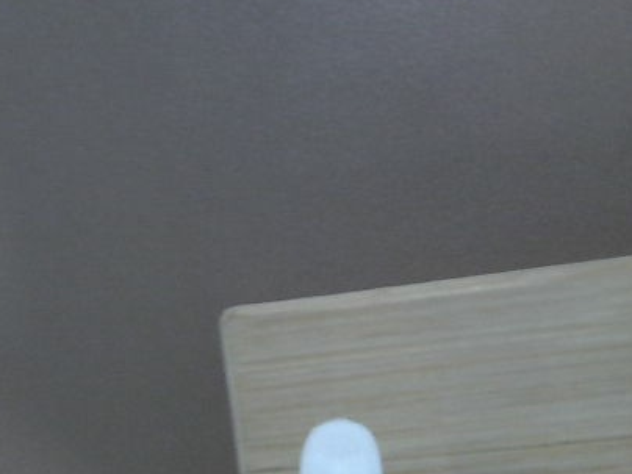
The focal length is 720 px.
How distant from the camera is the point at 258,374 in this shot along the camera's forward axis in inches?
7.03

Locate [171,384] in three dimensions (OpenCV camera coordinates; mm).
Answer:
(-40, 41, 197)

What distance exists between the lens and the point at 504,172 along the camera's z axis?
0.195 meters

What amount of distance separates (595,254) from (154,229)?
11.8 cm

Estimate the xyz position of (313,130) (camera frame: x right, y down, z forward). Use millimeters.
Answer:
(-1, -29, 199)

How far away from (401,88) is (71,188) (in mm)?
96

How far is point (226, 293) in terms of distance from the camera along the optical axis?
0.649 feet

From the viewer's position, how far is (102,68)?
0.204 metres

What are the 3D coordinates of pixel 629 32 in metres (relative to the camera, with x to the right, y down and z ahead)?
(0.081, -0.053, 0.195)

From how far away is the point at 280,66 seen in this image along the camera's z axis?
0.201 m

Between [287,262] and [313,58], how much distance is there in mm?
56

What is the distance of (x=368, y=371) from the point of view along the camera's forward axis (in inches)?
6.96

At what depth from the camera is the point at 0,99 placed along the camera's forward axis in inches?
8.09

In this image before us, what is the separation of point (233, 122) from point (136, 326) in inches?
2.47

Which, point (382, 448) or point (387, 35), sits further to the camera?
point (387, 35)

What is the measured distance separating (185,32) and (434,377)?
115 millimetres

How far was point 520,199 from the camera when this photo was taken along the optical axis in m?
0.194

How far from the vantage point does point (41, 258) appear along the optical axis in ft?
0.663

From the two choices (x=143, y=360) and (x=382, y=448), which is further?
(x=143, y=360)

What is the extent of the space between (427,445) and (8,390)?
11.8 cm

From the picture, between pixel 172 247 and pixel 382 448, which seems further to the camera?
pixel 172 247
